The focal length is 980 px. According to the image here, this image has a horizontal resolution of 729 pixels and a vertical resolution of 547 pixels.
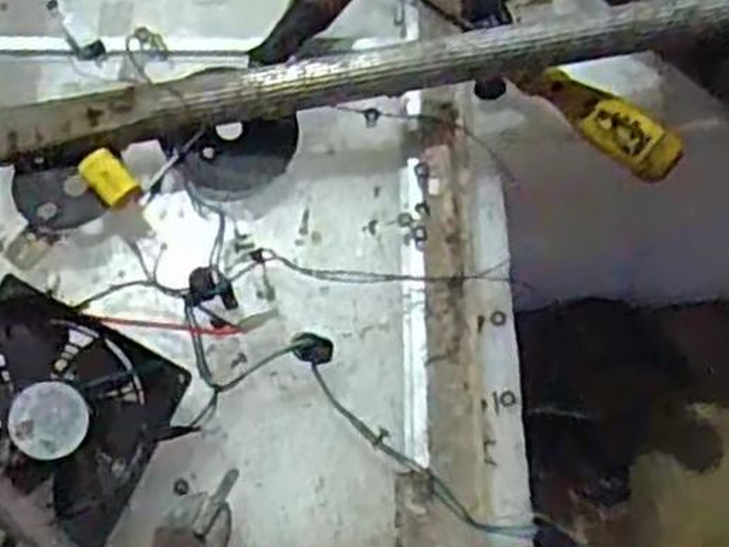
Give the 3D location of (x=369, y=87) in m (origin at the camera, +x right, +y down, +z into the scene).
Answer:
(0.003, -0.094, 0.494)

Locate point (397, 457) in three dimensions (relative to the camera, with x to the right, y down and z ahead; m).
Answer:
(0.015, 0.085, 0.456)

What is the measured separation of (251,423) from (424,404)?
82 mm

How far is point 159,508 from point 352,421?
3.72 inches

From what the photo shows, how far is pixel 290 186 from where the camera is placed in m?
0.51

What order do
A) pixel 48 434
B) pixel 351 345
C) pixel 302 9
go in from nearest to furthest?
pixel 48 434 → pixel 351 345 → pixel 302 9

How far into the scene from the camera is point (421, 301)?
1.598 feet

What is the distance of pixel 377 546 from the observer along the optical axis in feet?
1.45

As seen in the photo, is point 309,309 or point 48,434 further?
point 309,309

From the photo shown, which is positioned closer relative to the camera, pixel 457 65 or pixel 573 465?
pixel 457 65

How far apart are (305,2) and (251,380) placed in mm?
207

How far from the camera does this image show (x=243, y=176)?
508 mm

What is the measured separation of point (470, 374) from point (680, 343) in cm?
34.0

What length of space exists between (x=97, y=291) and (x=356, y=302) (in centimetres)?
12.8

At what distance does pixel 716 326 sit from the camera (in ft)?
2.45

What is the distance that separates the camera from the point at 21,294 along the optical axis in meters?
0.42

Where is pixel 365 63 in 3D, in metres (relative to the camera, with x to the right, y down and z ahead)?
(0.000, -0.105, 0.486)

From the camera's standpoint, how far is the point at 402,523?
0.44m

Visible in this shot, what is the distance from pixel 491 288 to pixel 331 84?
132mm

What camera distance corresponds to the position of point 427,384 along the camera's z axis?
1.542 ft

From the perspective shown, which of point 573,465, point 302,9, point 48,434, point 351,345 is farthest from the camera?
point 573,465

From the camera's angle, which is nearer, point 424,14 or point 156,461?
point 156,461

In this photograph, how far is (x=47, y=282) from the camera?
1.592 ft
